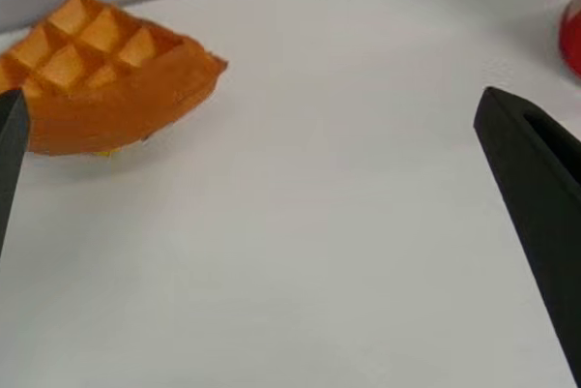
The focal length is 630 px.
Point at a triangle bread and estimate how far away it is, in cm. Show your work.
Location: (98, 74)
Edge pixels: (39, 22), (138, 142)
Size in pixels = sqrt((138 - 39)^2 + (142 - 22)^2) = 156 px
Physical size ≈ 7.1 cm
Distance from the camera = focal length * physical size / size in pixels = 630 * 7.1 / 156 = 28.7 cm
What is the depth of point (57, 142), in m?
0.27
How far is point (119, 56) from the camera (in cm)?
26.2
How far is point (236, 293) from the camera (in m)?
0.28
